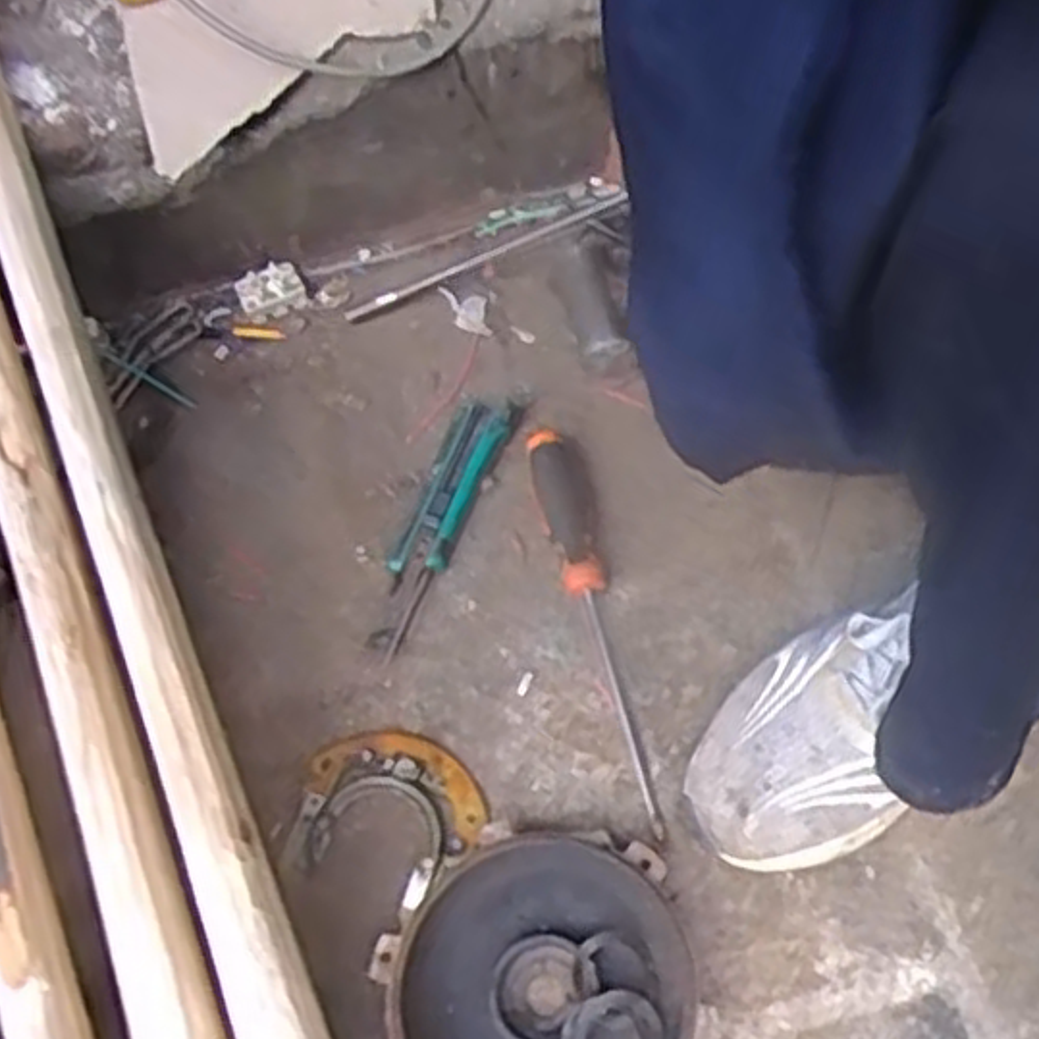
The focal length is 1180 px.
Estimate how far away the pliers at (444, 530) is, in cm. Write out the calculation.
Opposite edges: (499, 402), (372, 648)
Physical size across the line of sight ≈ 17.4 cm
Apparent size = √((499 - 372)² + (648 - 402)²) = 277 px
Depth = focal length × physical size / apparent size = 1180 × 17.4 / 277 = 74.1 cm
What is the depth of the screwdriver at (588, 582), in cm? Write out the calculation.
Opposite edges: (547, 426), (664, 843)
Physical size across the line of sight ≈ 25.4 cm
Apparent size = √((664 - 547)² + (843 - 426)²) = 433 px
Depth = focal length × physical size / apparent size = 1180 × 25.4 / 433 = 69.2 cm
